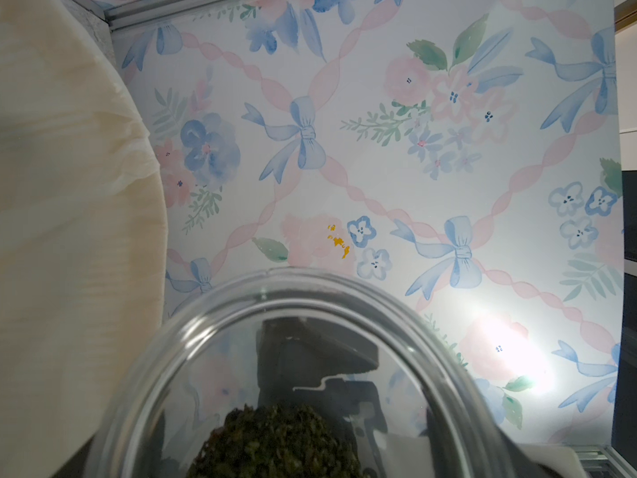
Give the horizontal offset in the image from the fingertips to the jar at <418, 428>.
right 33 mm
